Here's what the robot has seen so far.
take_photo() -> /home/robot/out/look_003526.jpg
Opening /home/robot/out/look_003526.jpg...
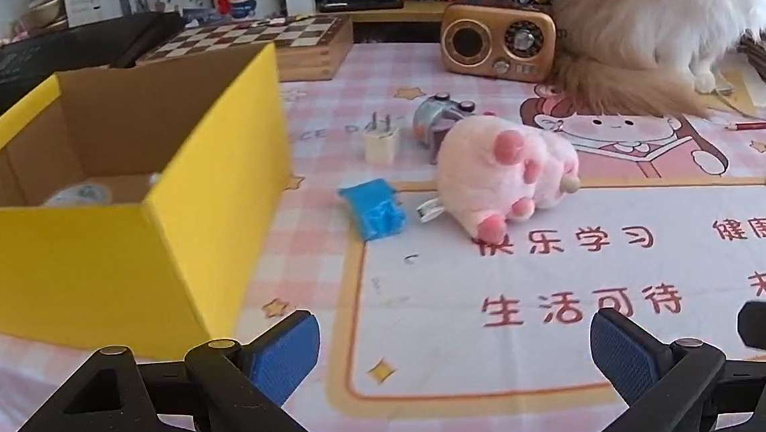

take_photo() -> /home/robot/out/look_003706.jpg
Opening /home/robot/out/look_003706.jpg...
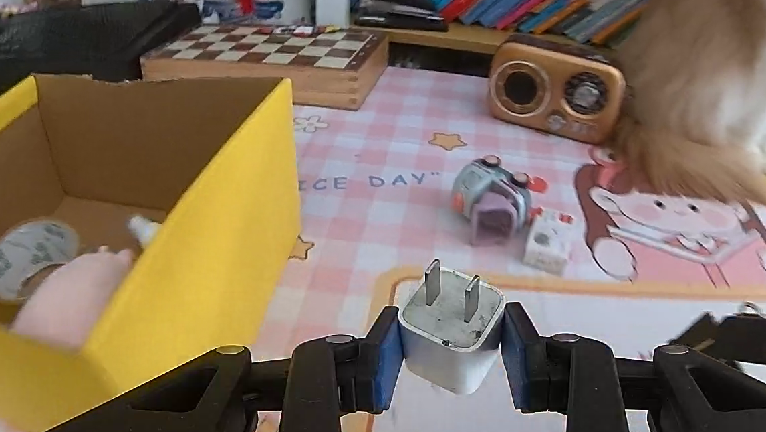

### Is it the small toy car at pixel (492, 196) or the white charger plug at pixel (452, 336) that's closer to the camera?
The white charger plug

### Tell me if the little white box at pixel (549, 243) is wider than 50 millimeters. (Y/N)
N

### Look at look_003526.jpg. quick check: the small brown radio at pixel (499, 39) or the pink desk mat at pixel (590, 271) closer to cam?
The pink desk mat

